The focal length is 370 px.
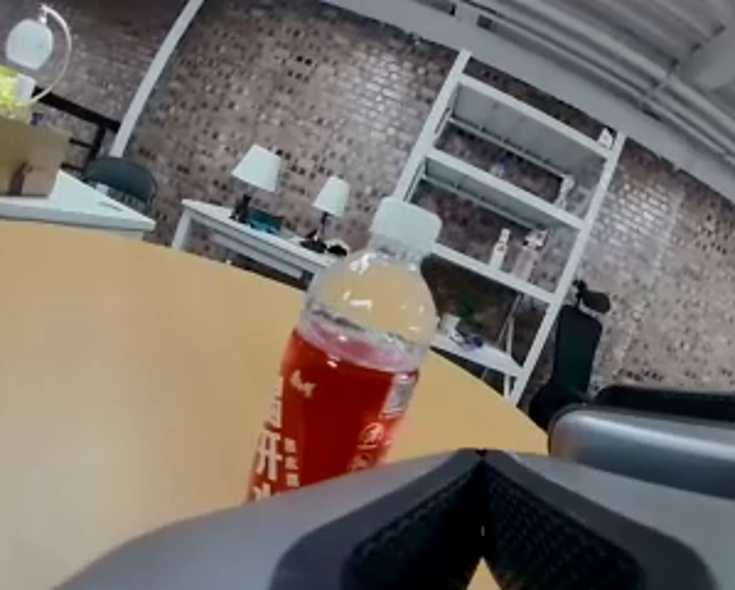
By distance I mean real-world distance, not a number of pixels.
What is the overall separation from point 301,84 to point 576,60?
6.100 ft

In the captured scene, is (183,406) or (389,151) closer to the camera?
(183,406)

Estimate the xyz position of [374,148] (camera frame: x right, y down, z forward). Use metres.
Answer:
(0.020, -0.958, 2.357)

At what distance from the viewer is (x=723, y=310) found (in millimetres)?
2048

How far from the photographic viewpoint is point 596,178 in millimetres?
2043

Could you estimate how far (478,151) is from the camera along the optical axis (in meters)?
2.258

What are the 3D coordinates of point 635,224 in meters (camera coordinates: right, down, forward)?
(1.853, -0.487, 2.111)

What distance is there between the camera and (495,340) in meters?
2.360

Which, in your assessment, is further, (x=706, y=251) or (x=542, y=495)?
(x=706, y=251)

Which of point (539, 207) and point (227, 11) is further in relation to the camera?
point (227, 11)

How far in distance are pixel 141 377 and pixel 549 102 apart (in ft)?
8.877

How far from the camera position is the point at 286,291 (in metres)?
0.977

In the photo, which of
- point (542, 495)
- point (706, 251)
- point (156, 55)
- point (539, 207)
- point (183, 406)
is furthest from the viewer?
point (156, 55)

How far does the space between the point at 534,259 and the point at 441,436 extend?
5.135ft

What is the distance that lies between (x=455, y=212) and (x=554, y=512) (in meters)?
2.376

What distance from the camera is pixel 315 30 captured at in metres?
2.333

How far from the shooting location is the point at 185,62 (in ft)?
8.103

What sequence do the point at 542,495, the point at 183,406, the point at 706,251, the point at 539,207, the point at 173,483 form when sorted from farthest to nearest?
the point at 706,251, the point at 539,207, the point at 183,406, the point at 173,483, the point at 542,495

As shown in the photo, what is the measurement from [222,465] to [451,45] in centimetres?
273.7

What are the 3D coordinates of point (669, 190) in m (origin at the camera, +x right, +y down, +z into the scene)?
(2.165, -0.765, 2.039)

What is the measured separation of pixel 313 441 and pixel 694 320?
3143mm

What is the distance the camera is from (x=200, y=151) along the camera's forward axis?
8.246 ft

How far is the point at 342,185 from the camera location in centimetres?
182.7
